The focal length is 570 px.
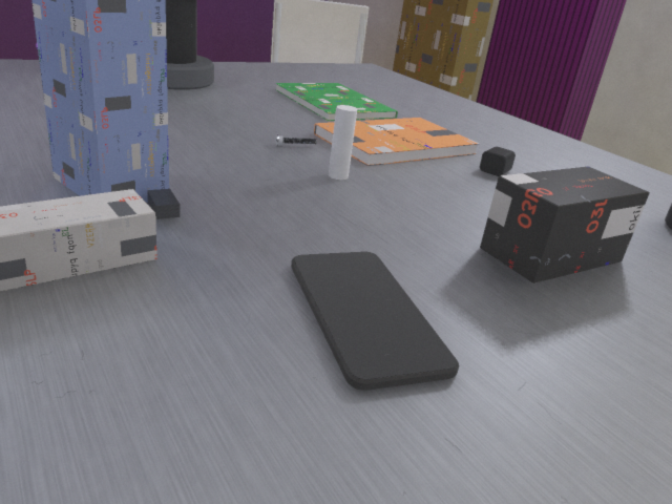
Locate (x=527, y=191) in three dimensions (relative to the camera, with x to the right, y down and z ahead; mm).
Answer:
(158, -50, 468)

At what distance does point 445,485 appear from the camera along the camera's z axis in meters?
0.282

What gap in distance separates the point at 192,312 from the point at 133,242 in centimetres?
8.0

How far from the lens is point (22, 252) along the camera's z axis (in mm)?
376

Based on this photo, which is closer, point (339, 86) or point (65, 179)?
point (65, 179)

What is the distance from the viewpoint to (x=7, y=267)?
375 millimetres

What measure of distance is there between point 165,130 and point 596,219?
15.10 inches

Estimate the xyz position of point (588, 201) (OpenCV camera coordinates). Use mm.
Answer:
(205, -41, 462)

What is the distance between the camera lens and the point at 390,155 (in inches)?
27.83

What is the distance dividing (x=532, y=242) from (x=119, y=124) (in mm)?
358

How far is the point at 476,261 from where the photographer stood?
0.500 meters

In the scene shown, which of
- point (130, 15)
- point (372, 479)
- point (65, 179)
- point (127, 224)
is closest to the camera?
point (372, 479)

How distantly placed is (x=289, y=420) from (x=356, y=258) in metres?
0.181

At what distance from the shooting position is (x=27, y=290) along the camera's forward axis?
385mm

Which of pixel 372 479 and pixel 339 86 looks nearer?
pixel 372 479

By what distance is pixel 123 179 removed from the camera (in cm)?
49.9

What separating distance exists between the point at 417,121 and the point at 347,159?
266 mm

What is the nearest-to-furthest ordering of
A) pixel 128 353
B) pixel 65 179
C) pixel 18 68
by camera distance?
1. pixel 128 353
2. pixel 65 179
3. pixel 18 68

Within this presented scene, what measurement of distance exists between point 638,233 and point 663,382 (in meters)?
0.271

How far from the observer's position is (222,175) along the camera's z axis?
609 millimetres

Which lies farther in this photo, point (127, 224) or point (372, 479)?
point (127, 224)

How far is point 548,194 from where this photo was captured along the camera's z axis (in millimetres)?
464

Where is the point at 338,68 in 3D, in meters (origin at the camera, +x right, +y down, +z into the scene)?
(0.006, -0.400, 1.240)
